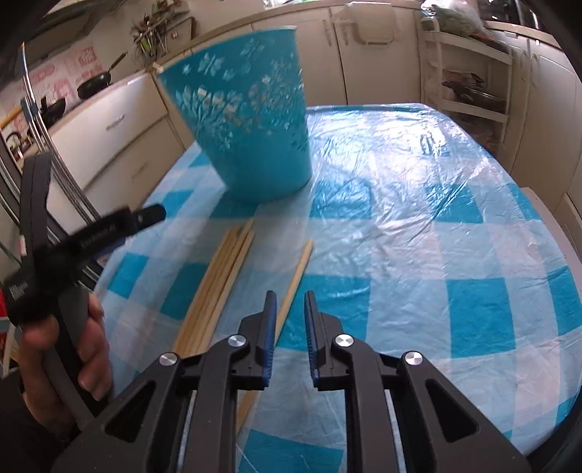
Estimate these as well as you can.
I'm wondering how far pixel (447, 324) is from pixel (239, 120).
[1] 373 mm
[2] 203 mm
Answer: [2]
I'm wondering how far pixel (355, 175) is from pixel (101, 244).
[1] 349 mm
[2] 234 mm
[3] 156 mm
Answer: [2]
I'm wondering how far pixel (152, 139) is from pixel (461, 223).
[1] 1494 mm
[2] 2971 mm
[3] 751 mm
Answer: [1]
So how far away from us is pixel (239, 120) in this picture?
[1] 149 mm
[2] 720 mm
[3] 426 mm
[4] 252 mm
Answer: [1]
depth of pixel (461, 223)
[1] 32 mm
[2] 15 mm
[3] 152 mm
[4] 70 mm
Answer: [3]
What's the distance from my viewpoint to pixel (447, 324)?
[1] 216 mm
[2] 55 mm
[3] 431 mm
[4] 109 mm
Answer: [4]
What's the distance from my viewpoint to pixel (355, 175)?
[1] 133 mm
[2] 223 mm
Answer: [2]
